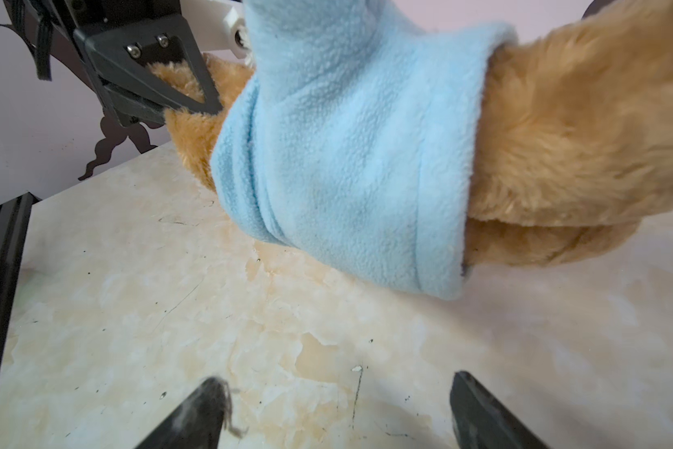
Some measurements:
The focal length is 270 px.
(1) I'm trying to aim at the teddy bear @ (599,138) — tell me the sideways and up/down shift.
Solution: 7.5 cm to the right; 7.5 cm up.
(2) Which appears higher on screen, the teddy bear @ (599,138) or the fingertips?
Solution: The teddy bear @ (599,138).
